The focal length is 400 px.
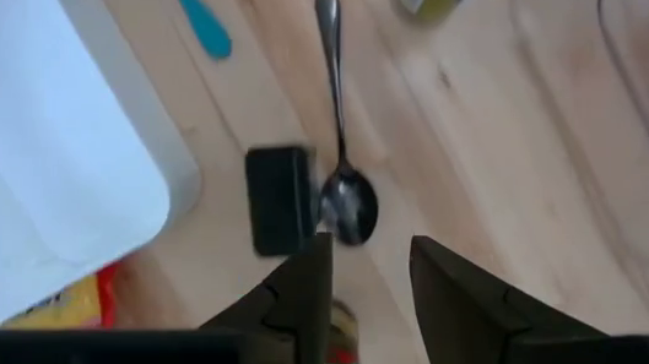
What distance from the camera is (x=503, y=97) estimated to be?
10.77 inches

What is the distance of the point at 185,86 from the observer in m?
0.277

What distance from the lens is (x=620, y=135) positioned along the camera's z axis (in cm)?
27.4

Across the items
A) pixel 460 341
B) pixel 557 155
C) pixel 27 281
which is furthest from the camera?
pixel 557 155

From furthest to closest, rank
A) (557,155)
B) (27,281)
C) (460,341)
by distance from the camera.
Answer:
(557,155) > (27,281) > (460,341)

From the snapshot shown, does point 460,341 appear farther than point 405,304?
No

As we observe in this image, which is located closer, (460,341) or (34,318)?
(460,341)

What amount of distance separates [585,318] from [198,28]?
0.347 meters

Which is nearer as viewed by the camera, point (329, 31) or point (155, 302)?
point (329, 31)

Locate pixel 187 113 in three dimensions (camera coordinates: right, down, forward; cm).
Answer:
(-9.5, -4.8, 27.8)

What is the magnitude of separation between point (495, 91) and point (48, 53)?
0.309 metres

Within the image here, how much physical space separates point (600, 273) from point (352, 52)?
0.241 meters

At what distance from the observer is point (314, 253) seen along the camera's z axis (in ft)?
0.291

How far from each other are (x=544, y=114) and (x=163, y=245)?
28.6cm

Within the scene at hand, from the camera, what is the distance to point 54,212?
0.284m

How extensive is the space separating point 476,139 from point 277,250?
0.538ft

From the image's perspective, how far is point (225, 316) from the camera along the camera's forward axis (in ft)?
0.206

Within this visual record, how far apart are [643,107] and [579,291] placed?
139 millimetres

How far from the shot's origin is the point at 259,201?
0.200 meters

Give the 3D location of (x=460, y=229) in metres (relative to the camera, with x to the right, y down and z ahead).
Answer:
(0.098, 0.034, 0.283)

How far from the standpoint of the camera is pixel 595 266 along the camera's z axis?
28.3 cm

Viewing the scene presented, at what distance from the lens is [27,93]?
0.911ft

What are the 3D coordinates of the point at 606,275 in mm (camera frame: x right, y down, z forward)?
(207, 68, 283)
